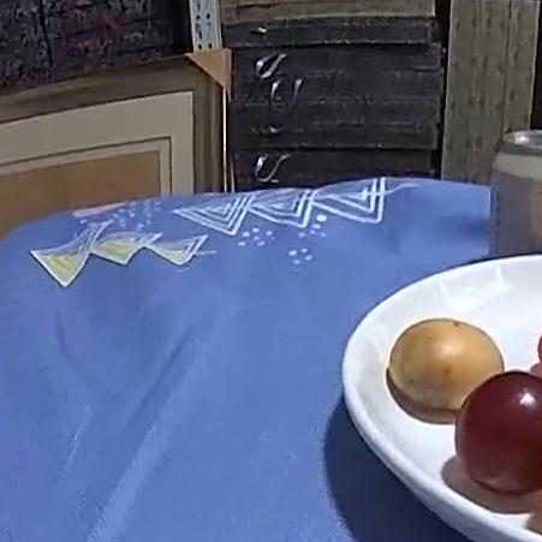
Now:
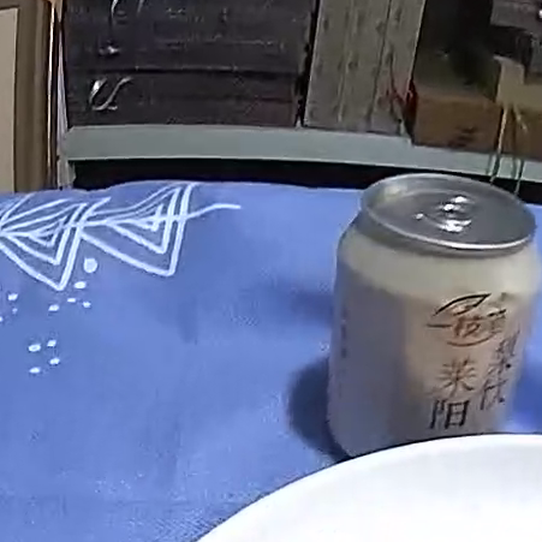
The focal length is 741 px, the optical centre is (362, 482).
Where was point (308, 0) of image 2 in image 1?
[436, 86]
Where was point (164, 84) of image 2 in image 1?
[318, 160]
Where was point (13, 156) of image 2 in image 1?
hidden
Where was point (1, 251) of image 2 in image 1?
[255, 214]
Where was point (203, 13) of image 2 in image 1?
[349, 99]
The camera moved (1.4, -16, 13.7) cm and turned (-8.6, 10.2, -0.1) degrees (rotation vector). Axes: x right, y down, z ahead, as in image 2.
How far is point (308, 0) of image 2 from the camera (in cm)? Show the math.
Match in image 1: (436, 86)
Lens distortion: too large to triangulate
Estimated depth ~ 93.8 cm
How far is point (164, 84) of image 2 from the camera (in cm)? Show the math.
Match in image 1: (318, 160)
Lens distortion: too large to triangulate
Estimated depth ~ 101.6 cm
